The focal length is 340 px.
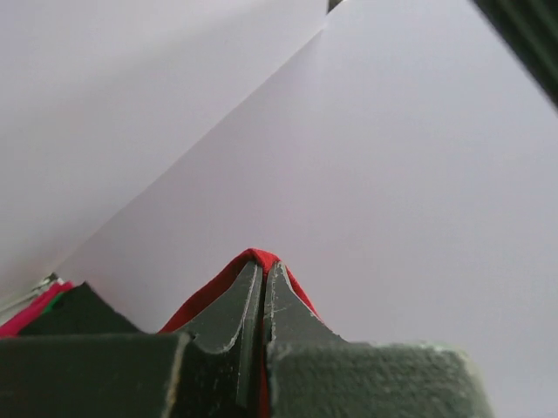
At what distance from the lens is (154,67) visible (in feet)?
1.394

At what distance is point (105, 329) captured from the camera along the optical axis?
2.557 feet

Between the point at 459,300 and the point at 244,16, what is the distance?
0.782 metres

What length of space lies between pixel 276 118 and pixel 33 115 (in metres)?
0.547

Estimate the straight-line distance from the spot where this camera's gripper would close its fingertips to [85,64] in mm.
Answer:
315

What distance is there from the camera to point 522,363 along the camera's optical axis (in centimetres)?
83.3

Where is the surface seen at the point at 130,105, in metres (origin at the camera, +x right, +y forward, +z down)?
(-0.210, 0.458, -0.144)

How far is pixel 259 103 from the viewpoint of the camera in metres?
0.814

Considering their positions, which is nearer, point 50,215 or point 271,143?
point 50,215

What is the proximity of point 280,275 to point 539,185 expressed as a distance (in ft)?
2.921

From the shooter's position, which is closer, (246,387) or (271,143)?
(246,387)

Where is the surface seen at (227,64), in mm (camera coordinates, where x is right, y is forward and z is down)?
(-98, 576, -252)

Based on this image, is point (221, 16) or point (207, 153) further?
point (207, 153)

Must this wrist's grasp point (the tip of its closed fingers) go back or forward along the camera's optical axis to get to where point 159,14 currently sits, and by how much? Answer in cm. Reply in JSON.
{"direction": "forward", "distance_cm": 20.0}

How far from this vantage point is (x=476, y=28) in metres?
0.745

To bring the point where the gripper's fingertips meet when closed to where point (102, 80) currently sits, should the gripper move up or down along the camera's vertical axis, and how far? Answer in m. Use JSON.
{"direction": "up", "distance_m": 0.169}

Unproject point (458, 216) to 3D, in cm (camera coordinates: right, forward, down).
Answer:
(41.3, 80.4, 1.1)

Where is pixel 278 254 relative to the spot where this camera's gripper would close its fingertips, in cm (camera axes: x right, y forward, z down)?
(-0.7, 70.4, 8.3)

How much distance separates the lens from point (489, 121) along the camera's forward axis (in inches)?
30.22

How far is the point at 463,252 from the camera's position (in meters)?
0.813

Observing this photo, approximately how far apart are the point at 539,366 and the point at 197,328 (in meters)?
1.053

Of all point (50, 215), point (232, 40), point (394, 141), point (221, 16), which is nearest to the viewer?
point (221, 16)

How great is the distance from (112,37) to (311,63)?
21.75 inches

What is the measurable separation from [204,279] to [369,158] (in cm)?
51.0

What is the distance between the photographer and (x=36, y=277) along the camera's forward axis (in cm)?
80.7

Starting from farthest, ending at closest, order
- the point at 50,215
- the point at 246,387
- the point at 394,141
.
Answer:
the point at 394,141 > the point at 50,215 > the point at 246,387

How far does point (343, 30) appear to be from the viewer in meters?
0.780
